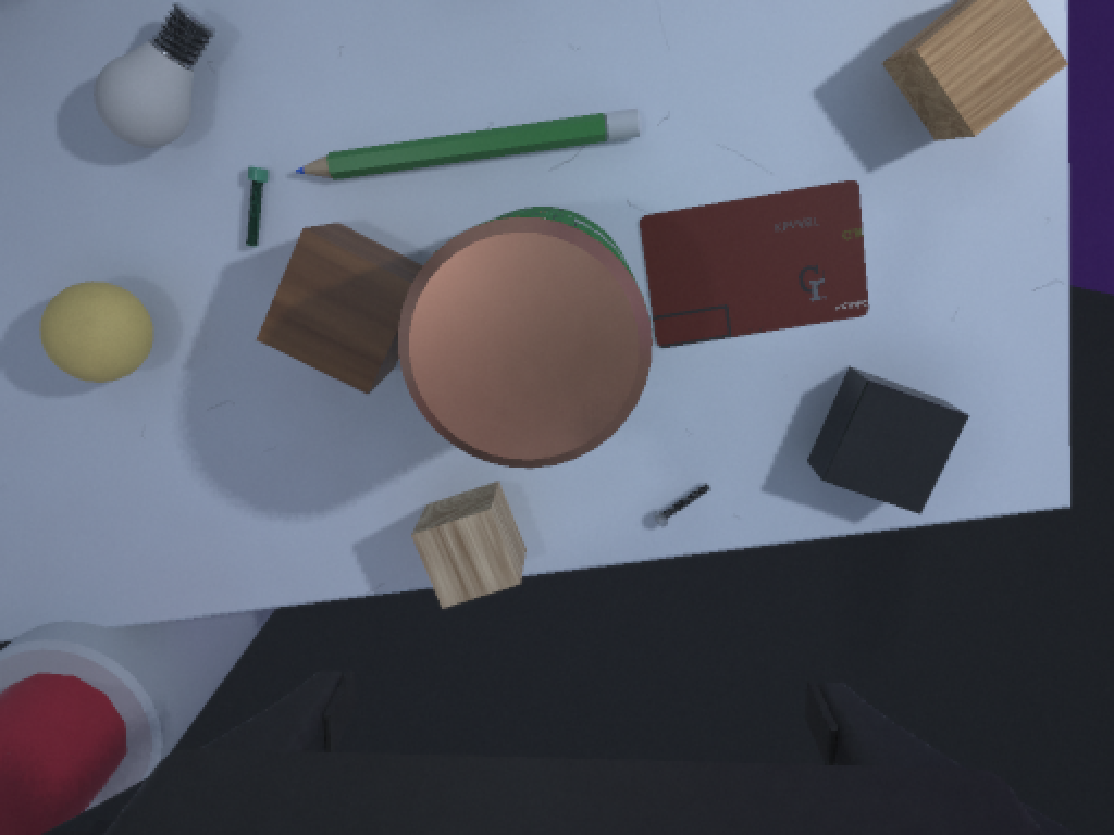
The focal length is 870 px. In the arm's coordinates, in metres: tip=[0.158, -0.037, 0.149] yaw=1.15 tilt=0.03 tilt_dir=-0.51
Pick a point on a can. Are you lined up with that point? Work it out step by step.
Can: at (525, 338)
Going straight down, the gripper lands at: (584, 402)
Error right in the picture ≈ -0.017 m
Error up in the picture ≈ 0.046 m
Picture right, in the arm's axes = (cos(yaw), sin(yaw)) = (cos(1.15), sin(1.15)) = (0.408, 0.913)
Picture up, in the arm's axes = (-sin(yaw), cos(yaw)) = (-0.913, 0.408)
Move = error right × picture right + error up × picture up = -0.017 × (0.408, 0.913) + 0.046 × (-0.913, 0.408) = (-0.049, 0.003) m
New position = tip + move = (0.158, -0.037) + (-0.049, 0.003) = (0.109, -0.034) m
Length of the move = √((-0.049)² + 0.003²) = 0.049 m
Lined up (within 0.02 m)? 0.049 ≥ 0.02, so no
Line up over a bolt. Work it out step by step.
Bolt: at (679, 505)
Going straight down, the gripper lands at: (584, 402)
Error right in the picture ≈ 0.041 m
Error up in the picture ≈ -0.043 m
Picture right, in the arm's axes = (cos(yaw), sin(yaw)) = (cos(1.15), sin(1.15)) = (0.408, 0.913)
Picture up, in the arm's axes = (-sin(yaw), cos(yaw)) = (-0.913, 0.408)
Move = error right × picture right + error up × picture up = 0.041 × (0.408, 0.913) + (-0.043) × (-0.913, 0.408) = (0.056, 0.020) m
New position = tip + move = (0.158, -0.037) + (0.056, 0.020) = (0.214, -0.017) m
Length of the move = √(0.056² + 0.020²) = 0.059 m
Lined up before moving (within 0.02 m)? 0.059 ≥ 0.02, so no
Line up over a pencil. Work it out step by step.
Pencil: at (477, 144)
Going straight down, the gripper lands at: (584, 402)
Error right in the picture ≈ -0.043 m
Error up in the picture ≈ 0.103 m
Picture right, in the arm's axes = (cos(yaw), sin(yaw)) = (cos(1.15), sin(1.15)) = (0.408, 0.913)
Picture up, in the arm's axes = (-sin(yaw), cos(yaw)) = (-0.913, 0.408)
Move = error right × picture right + error up × picture up = -0.043 × (0.408, 0.913) + 0.103 × (-0.913, 0.408) = (-0.112, 0.003) m
New position = tip + move = (0.158, -0.037) + (-0.112, 0.003) = (0.046, -0.034) m
Length of the move = √((-0.112)² + 0.003²) = 0.112 m
Lined up before moving (within 0.02 m)? 0.112 ≥ 0.02, so no
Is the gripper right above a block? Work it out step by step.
Block: at (471, 544)
Going straight down, the gripper lands at: (584, 402)
Error right in the picture ≈ -0.044 m
Error up in the picture ≈ -0.050 m
Picture right, in the arm's axes = (cos(yaw), sin(yaw)) = (cos(1.15), sin(1.15)) = (0.408, 0.913)
Picture up, in the arm's axes = (-sin(yaw), cos(yaw)) = (-0.913, 0.408)
Move = error right × picture right + error up × picture up = -0.044 × (0.408, 0.913) + (-0.050) × (-0.913, 0.408) = (0.028, -0.061) m
New position = tip + move = (0.158, -0.037) + (0.028, -0.061) = (0.186, -0.098) m
Length of the move = √(0.028² + (-0.061)²) = 0.067 m
Lined up (within 0.02 m)? 0.067 ≥ 0.02, so no
